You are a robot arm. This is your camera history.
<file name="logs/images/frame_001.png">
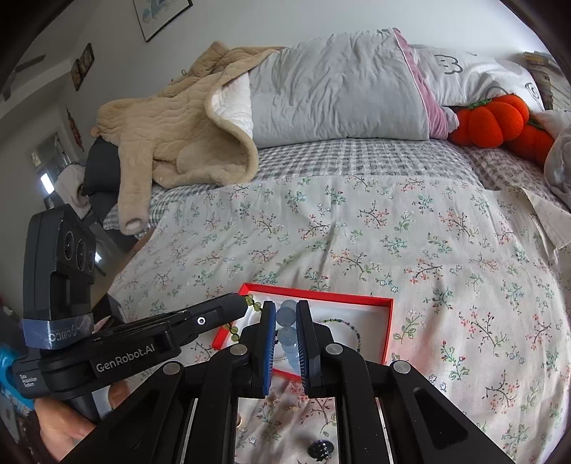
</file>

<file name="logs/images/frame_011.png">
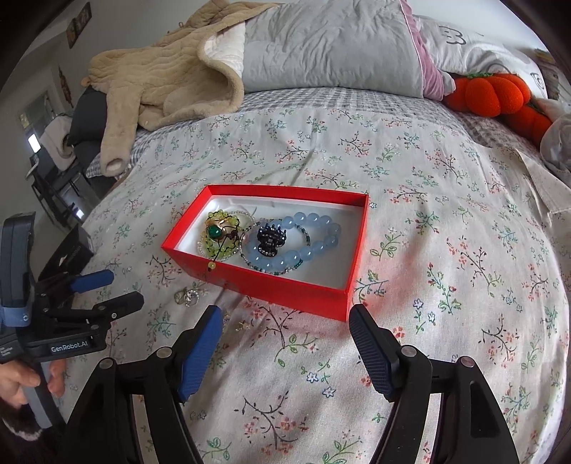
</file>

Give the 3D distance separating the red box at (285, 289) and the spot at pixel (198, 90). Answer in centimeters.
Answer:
They're about 80.7 cm apart.
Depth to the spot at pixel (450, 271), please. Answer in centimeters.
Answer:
Roughly 17.1 cm from the viewpoint.
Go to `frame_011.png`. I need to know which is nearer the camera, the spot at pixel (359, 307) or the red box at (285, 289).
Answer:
Should be the spot at pixel (359, 307).
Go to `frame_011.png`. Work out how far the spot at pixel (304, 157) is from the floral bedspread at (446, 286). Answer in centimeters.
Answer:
I get 29.3 cm.
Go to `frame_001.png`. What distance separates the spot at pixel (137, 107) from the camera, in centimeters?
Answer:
Around 77.9 cm.
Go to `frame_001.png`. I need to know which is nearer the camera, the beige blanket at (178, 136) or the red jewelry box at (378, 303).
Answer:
The red jewelry box is closest.
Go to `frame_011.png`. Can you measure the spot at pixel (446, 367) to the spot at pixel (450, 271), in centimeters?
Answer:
Around 14.8 cm.
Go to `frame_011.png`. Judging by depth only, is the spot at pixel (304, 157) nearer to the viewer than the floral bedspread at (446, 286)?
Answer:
no
